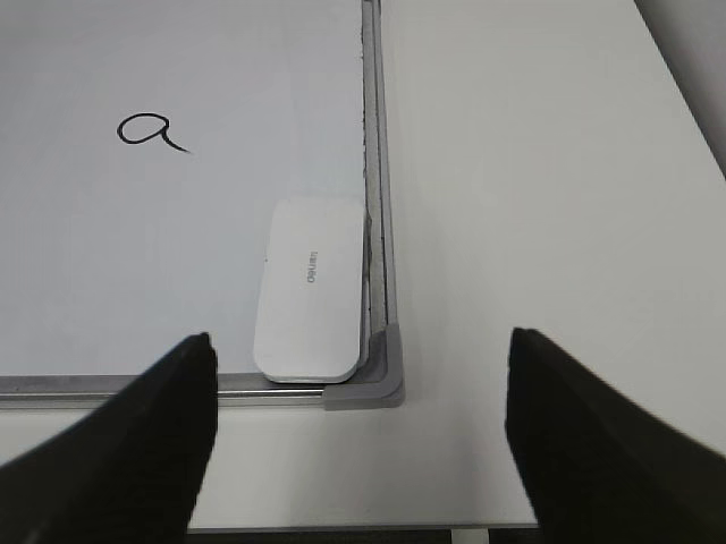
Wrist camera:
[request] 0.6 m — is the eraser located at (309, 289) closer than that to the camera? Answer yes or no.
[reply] yes
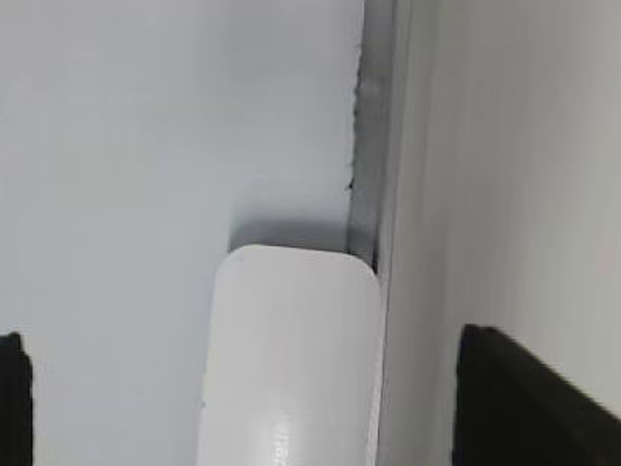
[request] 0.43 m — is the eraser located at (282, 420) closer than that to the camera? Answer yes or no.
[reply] yes
